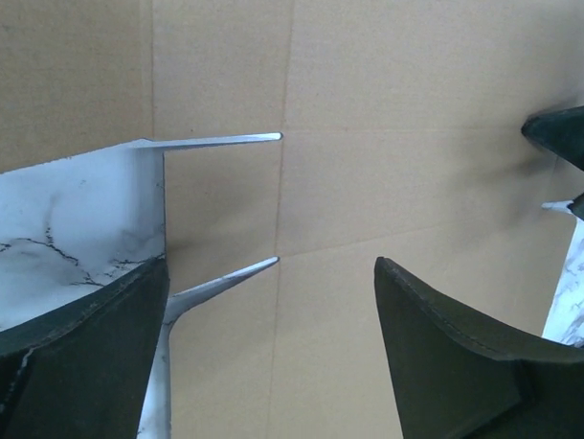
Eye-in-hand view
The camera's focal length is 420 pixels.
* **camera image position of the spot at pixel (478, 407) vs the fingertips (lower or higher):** Lower.
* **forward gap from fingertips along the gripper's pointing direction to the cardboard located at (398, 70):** 0.104 metres.
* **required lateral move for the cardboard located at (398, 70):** Right.
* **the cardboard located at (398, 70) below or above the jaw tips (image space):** Above.
